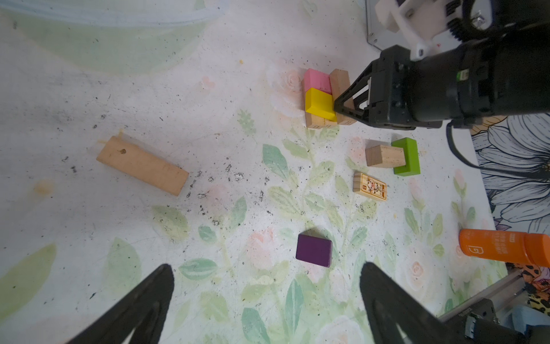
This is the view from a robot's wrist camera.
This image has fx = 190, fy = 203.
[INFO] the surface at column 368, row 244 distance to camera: 30 cm.
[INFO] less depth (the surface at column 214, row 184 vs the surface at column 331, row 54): The surface at column 214, row 184.
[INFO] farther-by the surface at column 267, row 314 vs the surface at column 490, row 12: 9 cm.
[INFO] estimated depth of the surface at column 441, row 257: 37 cm.
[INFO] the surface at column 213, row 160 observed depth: 23 cm.
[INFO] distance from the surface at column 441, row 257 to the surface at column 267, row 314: 37 cm.
